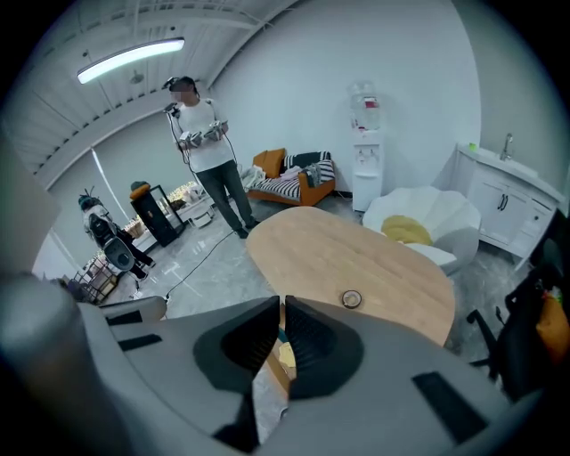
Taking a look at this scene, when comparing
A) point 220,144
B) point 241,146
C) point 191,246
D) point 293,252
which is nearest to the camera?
point 293,252

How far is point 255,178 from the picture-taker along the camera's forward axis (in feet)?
6.550

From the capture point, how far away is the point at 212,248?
1.561m

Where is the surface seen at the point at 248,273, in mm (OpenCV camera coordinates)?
(-296, 360, 1115)

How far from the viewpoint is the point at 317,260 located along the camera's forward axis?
0.510 meters

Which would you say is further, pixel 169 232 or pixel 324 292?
pixel 169 232

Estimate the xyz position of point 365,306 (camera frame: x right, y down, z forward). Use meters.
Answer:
(0.237, 0.216, 0.325)

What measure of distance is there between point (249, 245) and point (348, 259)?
0.481m

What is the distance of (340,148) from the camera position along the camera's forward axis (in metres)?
1.383

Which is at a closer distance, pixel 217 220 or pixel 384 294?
pixel 384 294

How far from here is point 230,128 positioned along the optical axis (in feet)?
7.625

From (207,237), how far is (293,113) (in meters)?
2.114

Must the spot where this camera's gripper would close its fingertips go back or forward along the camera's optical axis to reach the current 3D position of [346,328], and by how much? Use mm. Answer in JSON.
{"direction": "back", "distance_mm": 48}

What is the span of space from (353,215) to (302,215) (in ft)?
2.966

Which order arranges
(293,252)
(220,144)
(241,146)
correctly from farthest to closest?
1. (241,146)
2. (220,144)
3. (293,252)

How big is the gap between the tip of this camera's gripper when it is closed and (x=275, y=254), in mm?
493

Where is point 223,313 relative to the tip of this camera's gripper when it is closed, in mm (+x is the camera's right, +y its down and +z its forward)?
(-30, -2, -34)

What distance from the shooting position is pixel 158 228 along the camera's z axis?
190.4cm

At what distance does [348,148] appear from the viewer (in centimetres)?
131.8

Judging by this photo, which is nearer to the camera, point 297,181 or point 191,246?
point 297,181

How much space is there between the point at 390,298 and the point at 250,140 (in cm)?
286.0

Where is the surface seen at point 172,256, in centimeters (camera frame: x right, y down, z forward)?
(-168.4, 36.3, 169.3)

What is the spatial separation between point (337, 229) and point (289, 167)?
1620 mm

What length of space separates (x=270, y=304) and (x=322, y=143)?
188.8 cm

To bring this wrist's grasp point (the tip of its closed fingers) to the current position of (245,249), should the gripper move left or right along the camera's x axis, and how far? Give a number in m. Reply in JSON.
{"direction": "left", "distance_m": 0.394}

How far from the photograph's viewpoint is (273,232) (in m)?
0.738

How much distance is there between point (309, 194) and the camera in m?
1.372
